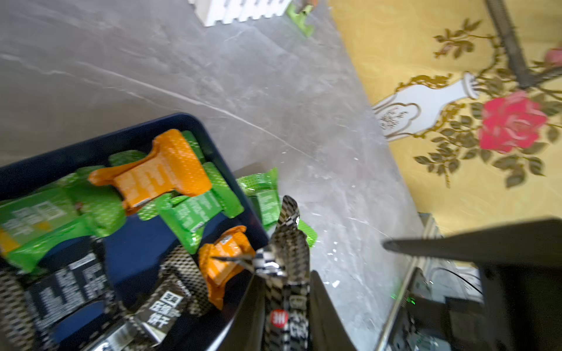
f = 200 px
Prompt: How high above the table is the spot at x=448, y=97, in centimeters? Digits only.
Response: 14.9

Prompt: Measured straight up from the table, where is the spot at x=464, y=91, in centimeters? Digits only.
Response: 18.0

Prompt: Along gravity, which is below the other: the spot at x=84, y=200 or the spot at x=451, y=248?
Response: spot at x=84, y=200

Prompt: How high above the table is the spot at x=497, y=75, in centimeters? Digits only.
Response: 23.7

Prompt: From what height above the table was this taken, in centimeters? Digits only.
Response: 25.8

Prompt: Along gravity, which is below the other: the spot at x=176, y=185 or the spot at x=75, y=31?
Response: spot at x=75, y=31

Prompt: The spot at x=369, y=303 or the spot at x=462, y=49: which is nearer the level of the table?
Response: spot at x=369, y=303

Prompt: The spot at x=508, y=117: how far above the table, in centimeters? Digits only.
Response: 22.8

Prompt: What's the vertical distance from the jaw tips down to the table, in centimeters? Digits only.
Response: 17.0

